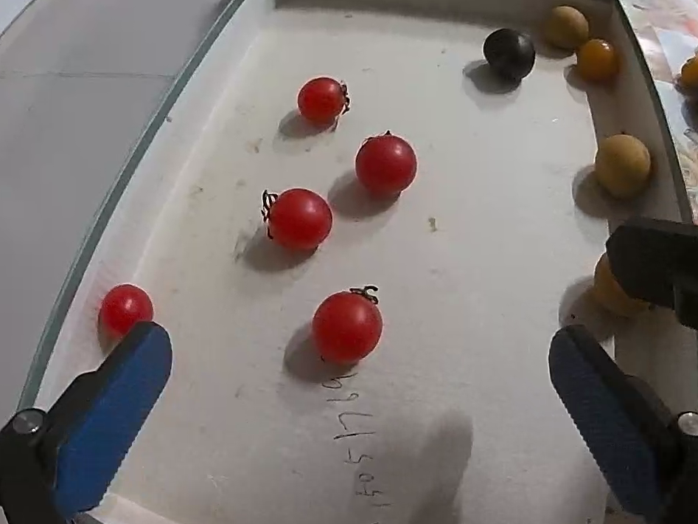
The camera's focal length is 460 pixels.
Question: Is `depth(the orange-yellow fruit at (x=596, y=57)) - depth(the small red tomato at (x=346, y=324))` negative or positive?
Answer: positive

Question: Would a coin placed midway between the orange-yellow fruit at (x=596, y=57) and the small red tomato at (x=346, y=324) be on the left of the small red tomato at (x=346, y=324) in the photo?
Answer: no

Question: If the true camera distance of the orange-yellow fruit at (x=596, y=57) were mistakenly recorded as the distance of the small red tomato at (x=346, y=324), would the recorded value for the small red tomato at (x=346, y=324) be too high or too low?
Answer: too high

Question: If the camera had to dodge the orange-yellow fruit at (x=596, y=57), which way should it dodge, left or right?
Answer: left

